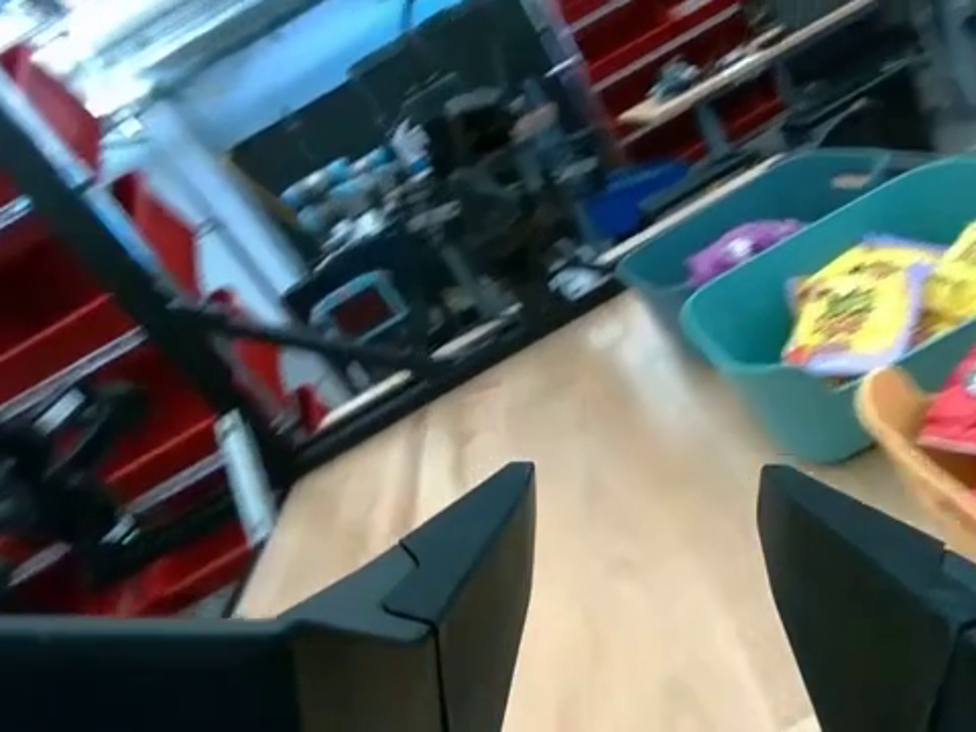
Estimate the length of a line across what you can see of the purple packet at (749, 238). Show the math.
Physical span ~ 8.6 cm
Edges: (690, 272), (782, 220)
Span in the image = sqrt((782 - 690)**2 + (272 - 220)**2) = 106 px
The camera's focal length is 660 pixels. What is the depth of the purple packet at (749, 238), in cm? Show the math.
Depth = focal length * physical span / span in the image = 660 * 8.6 / 106 = 53.5 cm
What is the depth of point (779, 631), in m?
0.29
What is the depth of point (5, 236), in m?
1.43
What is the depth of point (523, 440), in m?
0.57
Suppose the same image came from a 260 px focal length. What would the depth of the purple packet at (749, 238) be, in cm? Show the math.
Depth = focal length * physical span / span in the image = 260 * 8.6 / 106 = 21.1 cm
